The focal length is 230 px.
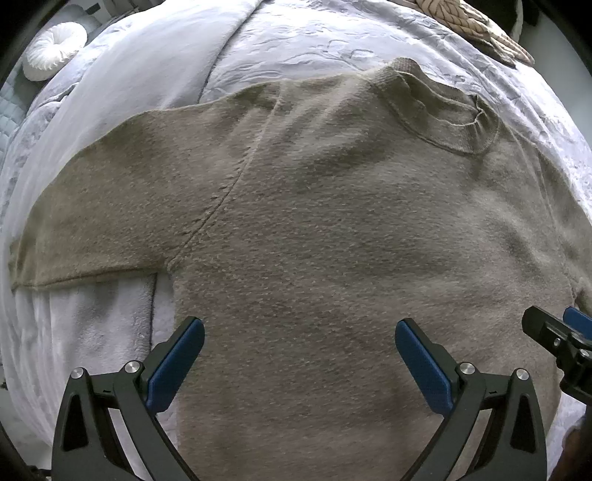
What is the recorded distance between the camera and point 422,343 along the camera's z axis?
3.13 inches

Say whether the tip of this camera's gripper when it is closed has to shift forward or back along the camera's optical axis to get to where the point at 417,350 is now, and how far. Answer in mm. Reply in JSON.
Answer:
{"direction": "back", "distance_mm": 50}

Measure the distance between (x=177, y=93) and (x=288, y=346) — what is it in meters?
0.326

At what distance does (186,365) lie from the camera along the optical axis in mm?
87

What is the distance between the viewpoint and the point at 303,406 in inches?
5.44

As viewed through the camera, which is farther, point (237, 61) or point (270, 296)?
point (237, 61)

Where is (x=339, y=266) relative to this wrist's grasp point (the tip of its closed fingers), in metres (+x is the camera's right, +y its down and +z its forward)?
(0.031, -0.025, 0.033)

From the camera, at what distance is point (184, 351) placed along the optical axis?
0.288 ft

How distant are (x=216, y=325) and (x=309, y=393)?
83 mm

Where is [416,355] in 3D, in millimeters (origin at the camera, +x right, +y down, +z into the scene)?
(51, 44, 81)

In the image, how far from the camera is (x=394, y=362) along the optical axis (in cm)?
14.4

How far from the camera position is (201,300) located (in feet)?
0.512

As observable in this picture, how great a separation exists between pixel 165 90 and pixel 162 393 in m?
0.348

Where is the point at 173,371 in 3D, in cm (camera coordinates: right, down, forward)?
(-5.1, 5.0, 7.5)

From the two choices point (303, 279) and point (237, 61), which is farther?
point (237, 61)

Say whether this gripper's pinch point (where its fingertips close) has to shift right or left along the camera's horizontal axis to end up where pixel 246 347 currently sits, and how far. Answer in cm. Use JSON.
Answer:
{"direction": "left", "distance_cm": 3.6}

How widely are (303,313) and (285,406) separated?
7.2 centimetres

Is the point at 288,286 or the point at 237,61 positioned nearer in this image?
the point at 288,286

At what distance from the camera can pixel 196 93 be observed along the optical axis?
22.4 cm

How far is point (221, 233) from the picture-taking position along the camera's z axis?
167mm

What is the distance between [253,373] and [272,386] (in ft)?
0.053

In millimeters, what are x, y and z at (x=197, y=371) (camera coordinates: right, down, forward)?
(-74, 89, 142)

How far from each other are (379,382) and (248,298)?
11.4 centimetres

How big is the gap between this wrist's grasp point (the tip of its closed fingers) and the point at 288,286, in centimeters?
3.0

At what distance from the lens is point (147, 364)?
0.067 m
